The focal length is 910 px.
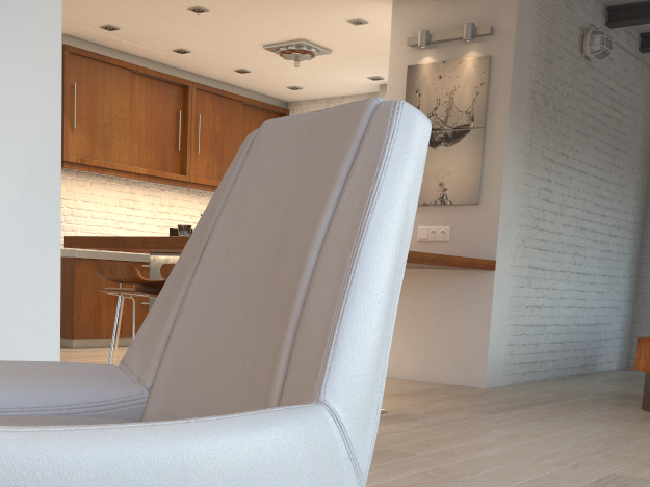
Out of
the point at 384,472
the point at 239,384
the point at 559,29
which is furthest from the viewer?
the point at 559,29

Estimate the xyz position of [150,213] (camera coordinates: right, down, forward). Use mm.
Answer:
(-1892, -322, 10006)

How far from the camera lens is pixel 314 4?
751 cm

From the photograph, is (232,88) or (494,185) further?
(232,88)

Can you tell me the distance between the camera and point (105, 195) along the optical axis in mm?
9490

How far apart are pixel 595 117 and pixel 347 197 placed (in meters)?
7.02

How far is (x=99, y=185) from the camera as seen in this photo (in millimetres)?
9426

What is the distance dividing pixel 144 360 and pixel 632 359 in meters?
8.38

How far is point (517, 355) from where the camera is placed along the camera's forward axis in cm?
706

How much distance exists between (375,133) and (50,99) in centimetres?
245

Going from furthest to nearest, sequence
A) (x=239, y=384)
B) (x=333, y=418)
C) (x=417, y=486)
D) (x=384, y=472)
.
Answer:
1. (x=384, y=472)
2. (x=417, y=486)
3. (x=239, y=384)
4. (x=333, y=418)

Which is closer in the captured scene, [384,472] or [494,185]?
[384,472]

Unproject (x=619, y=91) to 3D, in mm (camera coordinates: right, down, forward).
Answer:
(2552, -1270, 8545)

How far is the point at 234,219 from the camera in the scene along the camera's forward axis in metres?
1.74

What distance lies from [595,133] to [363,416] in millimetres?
7197

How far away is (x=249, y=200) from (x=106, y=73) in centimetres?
765

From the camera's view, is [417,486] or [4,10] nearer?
[417,486]

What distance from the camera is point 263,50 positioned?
29.3 feet

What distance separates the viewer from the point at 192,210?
34.6ft

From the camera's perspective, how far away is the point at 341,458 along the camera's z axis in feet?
4.27

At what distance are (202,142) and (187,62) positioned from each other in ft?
2.95

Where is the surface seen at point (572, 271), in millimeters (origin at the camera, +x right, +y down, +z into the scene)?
(2078, 252, 7899)

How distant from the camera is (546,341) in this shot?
752 centimetres
